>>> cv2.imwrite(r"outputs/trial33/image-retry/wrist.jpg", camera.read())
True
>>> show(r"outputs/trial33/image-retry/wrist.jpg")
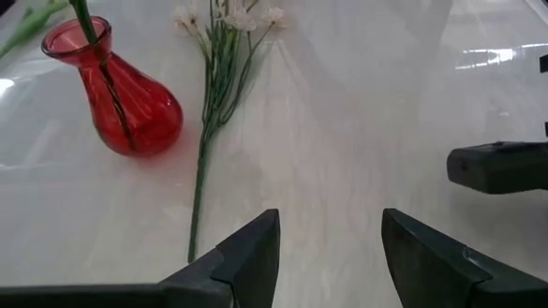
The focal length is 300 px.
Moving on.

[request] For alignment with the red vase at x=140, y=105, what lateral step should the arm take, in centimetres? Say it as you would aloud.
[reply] Thirteen centimetres left.
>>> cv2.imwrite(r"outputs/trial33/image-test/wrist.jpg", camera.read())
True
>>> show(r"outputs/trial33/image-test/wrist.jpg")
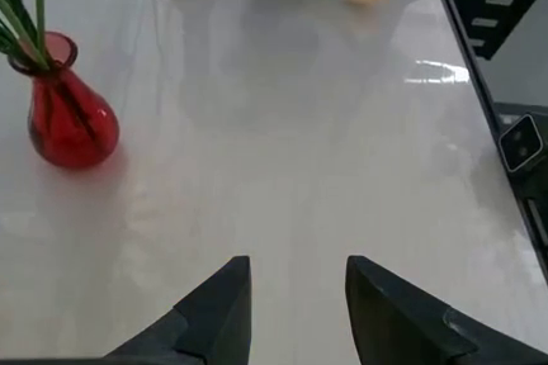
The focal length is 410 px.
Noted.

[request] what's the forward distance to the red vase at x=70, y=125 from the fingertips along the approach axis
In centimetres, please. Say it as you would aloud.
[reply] Twenty-two centimetres.
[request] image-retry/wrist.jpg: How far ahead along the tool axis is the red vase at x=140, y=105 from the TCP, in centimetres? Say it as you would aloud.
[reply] Fourteen centimetres.
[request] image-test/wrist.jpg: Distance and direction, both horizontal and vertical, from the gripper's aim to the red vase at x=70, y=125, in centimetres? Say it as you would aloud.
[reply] Sixteen centimetres left, one centimetre up.
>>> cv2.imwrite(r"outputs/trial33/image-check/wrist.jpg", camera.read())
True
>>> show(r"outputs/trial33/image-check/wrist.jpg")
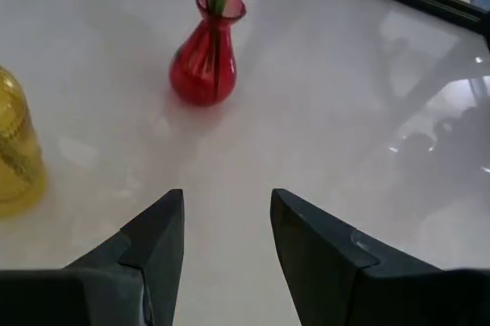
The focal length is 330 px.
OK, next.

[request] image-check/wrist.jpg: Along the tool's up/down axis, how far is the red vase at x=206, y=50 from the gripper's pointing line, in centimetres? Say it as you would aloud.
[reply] Four centimetres up.
